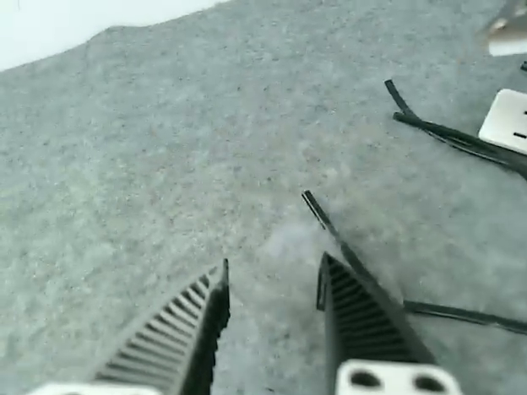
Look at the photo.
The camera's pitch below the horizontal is 56 deg.
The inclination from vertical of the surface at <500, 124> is 53 deg.
